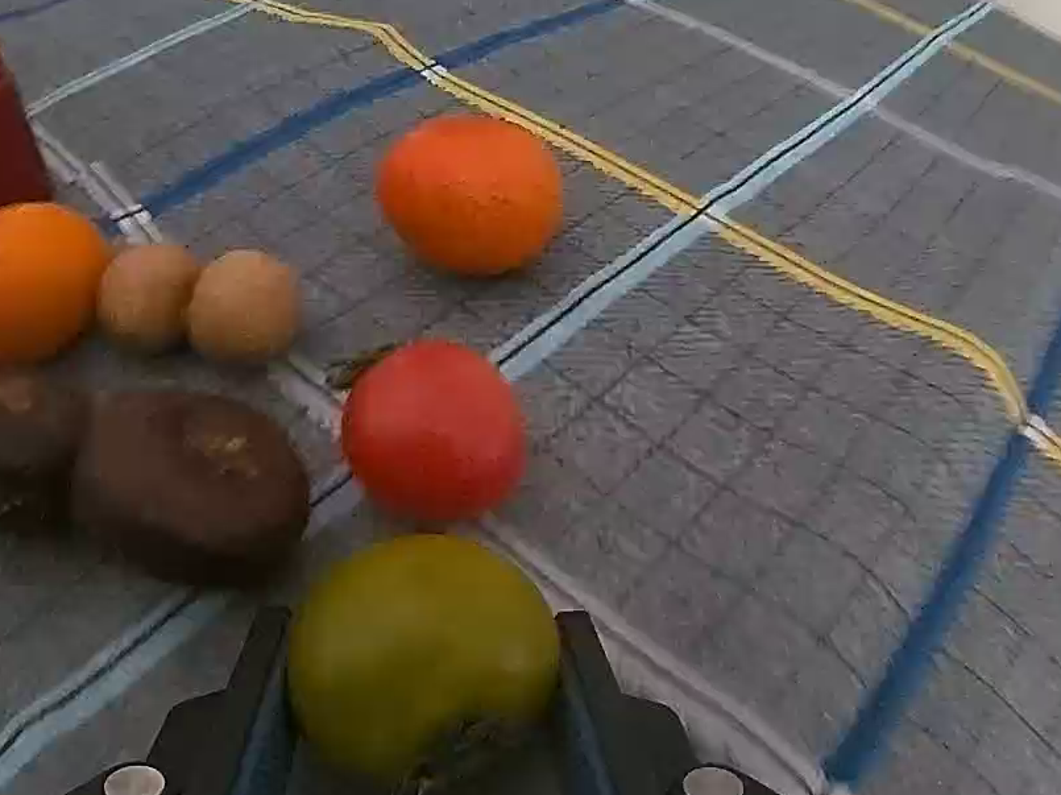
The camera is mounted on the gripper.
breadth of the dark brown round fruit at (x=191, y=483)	39 millimetres.
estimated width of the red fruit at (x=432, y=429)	29 millimetres.
